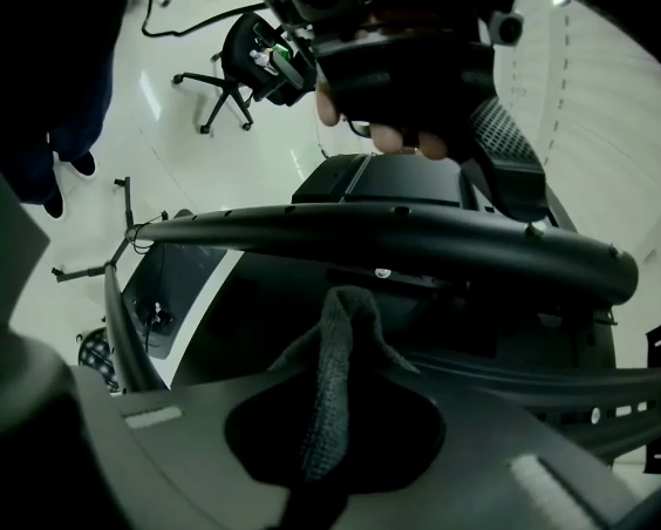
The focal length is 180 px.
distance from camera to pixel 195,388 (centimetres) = 5
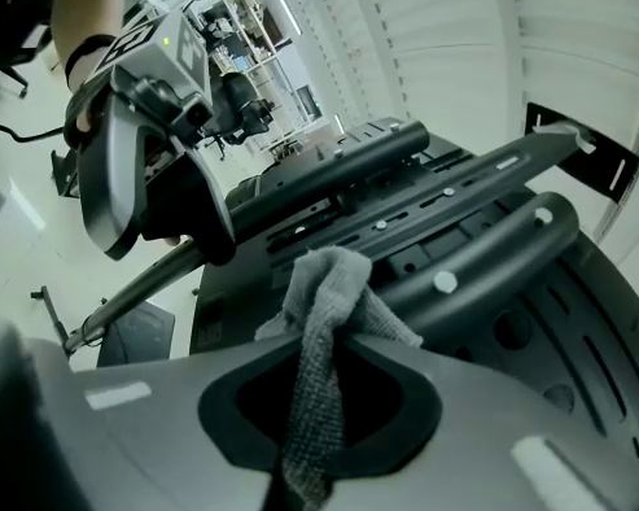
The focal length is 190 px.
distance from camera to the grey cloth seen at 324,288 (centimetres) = 10
